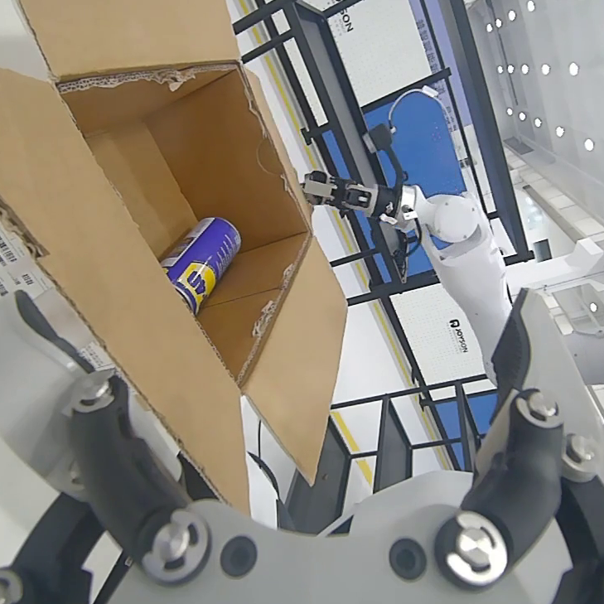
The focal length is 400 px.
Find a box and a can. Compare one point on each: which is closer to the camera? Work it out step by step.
Box: at (147, 132), depth ~ 50.8 cm
Can: at (200, 259), depth ~ 44.4 cm
Depths: 44.4 < 50.8
Closer to the camera: can
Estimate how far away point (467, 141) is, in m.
3.02
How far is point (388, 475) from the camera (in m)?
1.55
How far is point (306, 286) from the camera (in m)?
0.47
